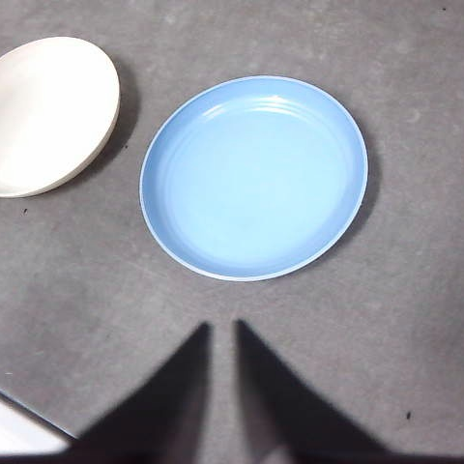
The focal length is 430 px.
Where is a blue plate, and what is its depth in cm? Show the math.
Pixel: (255, 171)
Edge pixels: (140, 178), (366, 178)
Size in the image = 366 - 140 = 226 px
Physical size: about 19.8 cm
Distance from the camera = focal length * physical size / size in the image = 430 * 19.8 / 226 = 37.7 cm
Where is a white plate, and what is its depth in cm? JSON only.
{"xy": [34, 120], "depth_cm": 49.0}
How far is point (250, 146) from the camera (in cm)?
41.1
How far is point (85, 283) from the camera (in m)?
0.404
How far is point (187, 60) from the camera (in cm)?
47.7
